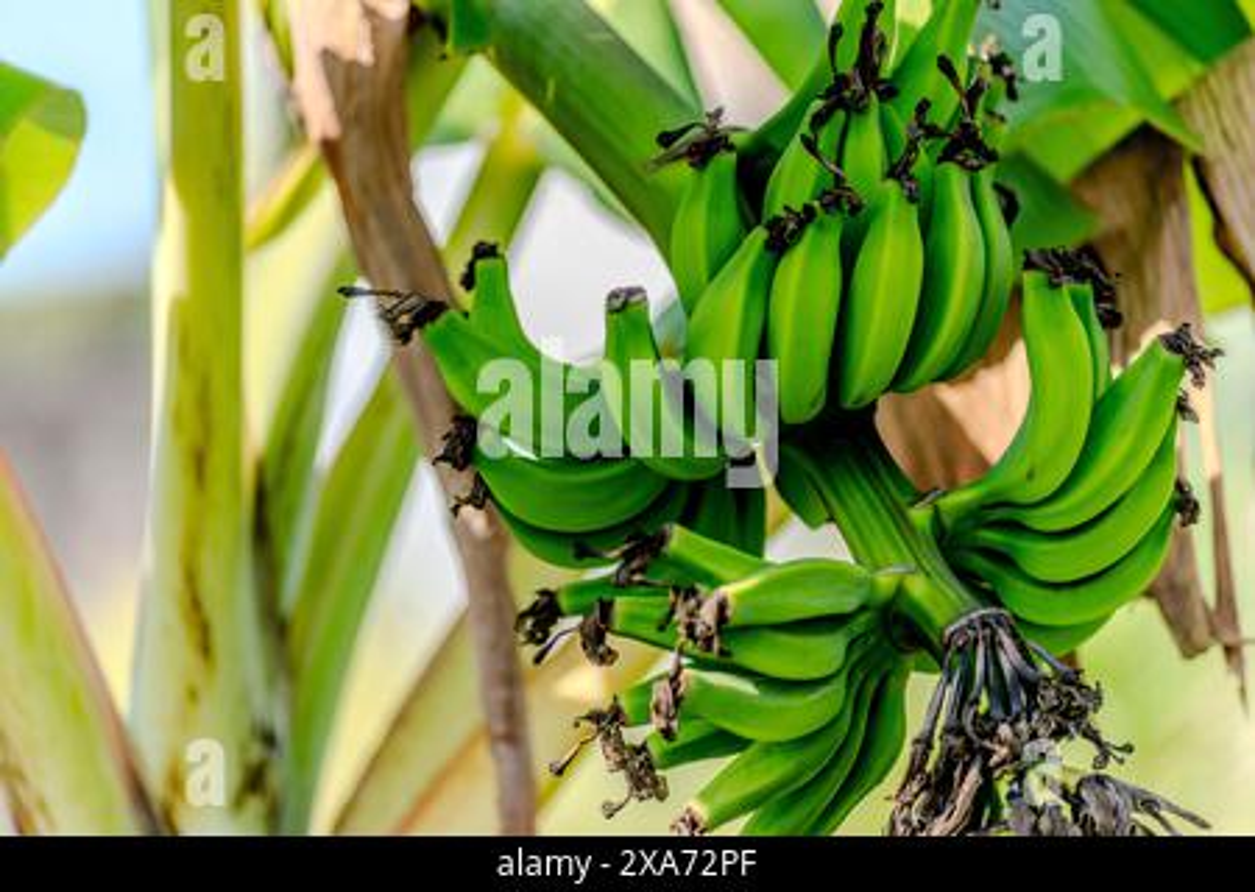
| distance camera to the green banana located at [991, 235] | 1.61 m |
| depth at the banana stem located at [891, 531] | 1.58 m |
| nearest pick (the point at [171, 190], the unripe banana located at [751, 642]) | the unripe banana located at [751, 642] |
